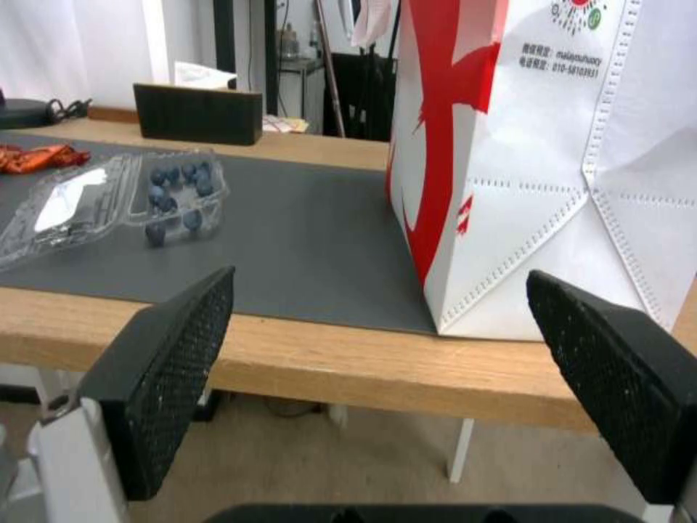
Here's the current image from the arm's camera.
Input: Depth to point column 496, row 244, please.
Options: 15 inches | 23 inches | 7 inches | 10 inches
Output: 10 inches
Input: Compare the depth of point column 628, row 142 and point column 332, row 469; which is closer to the camera?
Options: point column 628, row 142 | point column 332, row 469
Output: point column 628, row 142
Input: Along the viewing direction, how far away is point column 308, row 176?
Options: 23 inches | 12 inches | 46 inches | 6 inches
Output: 23 inches
Input: Judging from the image, how far is point column 672, row 91 from point column 398, row 322?
Options: 9 inches | 12 inches
Output: 9 inches
Input: how far away is point column 332, row 469 from point column 628, row 142
Options: 81 inches | 41 inches
Output: 41 inches
Input: Tell me: point column 300, row 187 or point column 398, row 322, which is nearer the camera?
Options: point column 398, row 322 | point column 300, row 187
Output: point column 398, row 322
Input: Please estimate how far point column 496, row 244 lies from point column 300, row 187.
Options: 4 inches | 2 inches | 8 inches | 14 inches
Output: 14 inches
